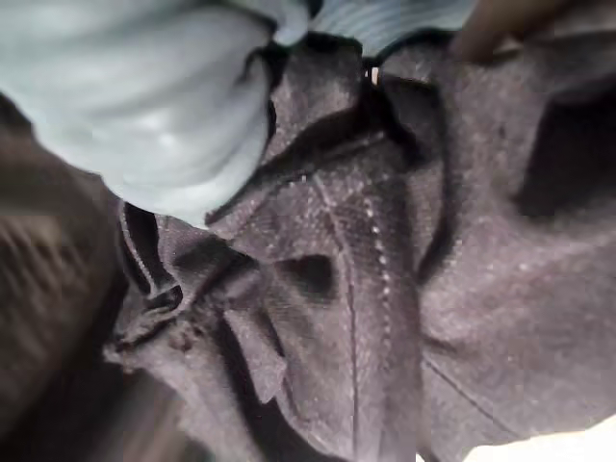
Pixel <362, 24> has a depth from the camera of 7.9 cm.
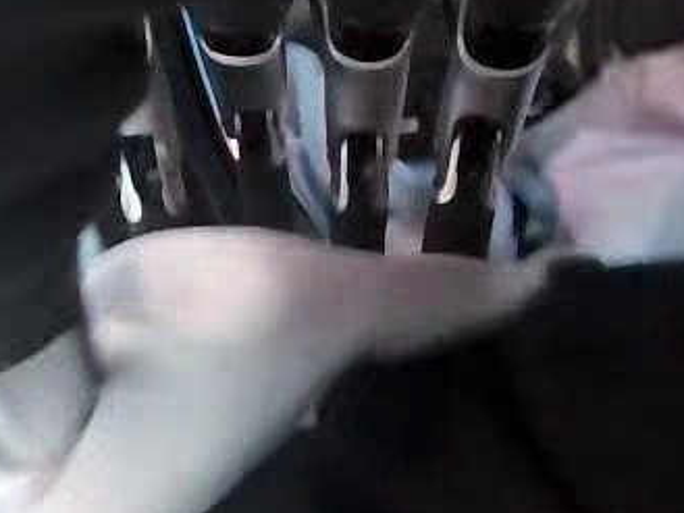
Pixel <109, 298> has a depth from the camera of 10.6 cm.
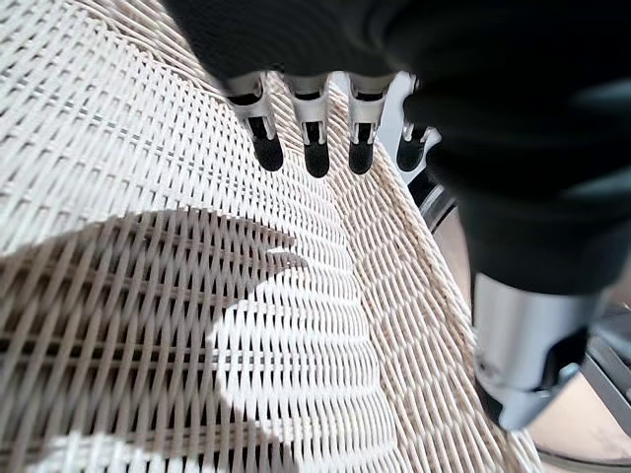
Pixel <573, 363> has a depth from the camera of 6.7 cm.
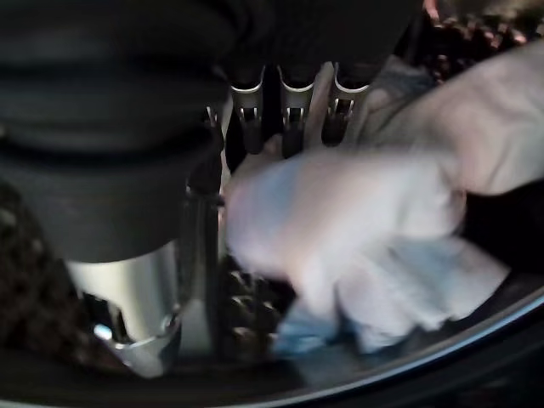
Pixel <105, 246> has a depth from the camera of 6.1 cm.
